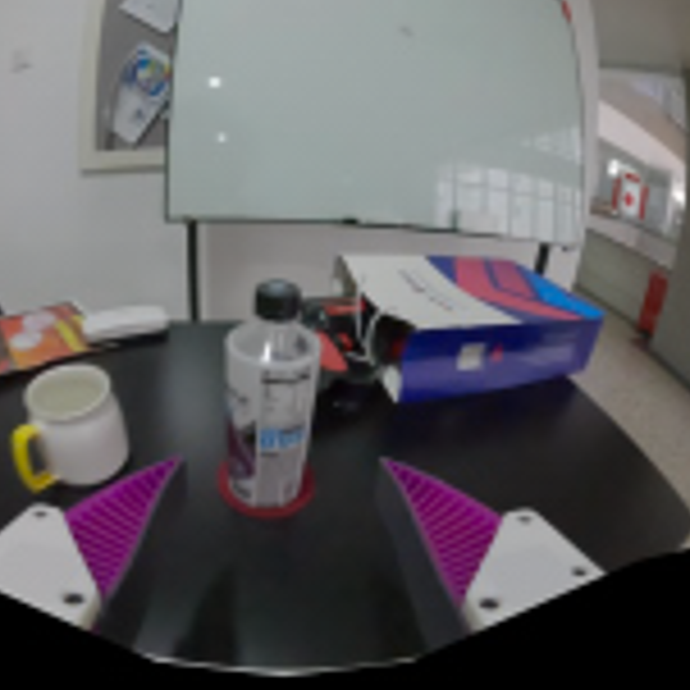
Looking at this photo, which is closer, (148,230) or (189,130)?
(189,130)

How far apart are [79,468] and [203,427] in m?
0.148

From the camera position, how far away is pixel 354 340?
0.577m

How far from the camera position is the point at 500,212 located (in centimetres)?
98.6

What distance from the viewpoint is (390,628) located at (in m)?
0.236

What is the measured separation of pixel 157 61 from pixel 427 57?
0.799 metres

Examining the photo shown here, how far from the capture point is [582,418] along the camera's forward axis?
0.503 m

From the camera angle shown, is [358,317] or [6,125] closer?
[358,317]

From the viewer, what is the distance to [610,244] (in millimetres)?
3631

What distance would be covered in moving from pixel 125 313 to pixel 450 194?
2.573 ft

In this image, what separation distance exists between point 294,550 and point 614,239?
4.662 meters

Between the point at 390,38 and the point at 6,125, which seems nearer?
the point at 390,38

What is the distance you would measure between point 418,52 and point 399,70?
81 mm

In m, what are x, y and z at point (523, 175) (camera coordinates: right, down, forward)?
(0.517, -0.453, 0.966)

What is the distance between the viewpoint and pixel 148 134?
0.996 metres

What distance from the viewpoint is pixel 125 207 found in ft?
3.612

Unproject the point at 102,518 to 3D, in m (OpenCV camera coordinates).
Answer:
(-0.070, 0.054, 0.095)

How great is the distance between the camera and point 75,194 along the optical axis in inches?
40.20

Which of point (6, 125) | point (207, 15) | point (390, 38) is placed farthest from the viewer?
point (6, 125)

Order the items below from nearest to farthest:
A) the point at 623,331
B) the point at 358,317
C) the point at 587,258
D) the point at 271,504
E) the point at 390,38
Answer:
the point at 271,504 < the point at 358,317 < the point at 390,38 < the point at 623,331 < the point at 587,258

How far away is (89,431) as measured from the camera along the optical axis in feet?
0.888

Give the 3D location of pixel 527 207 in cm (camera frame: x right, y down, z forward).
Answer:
(53.5, -37.3, 100.7)

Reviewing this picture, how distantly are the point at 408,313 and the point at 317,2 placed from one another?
759mm
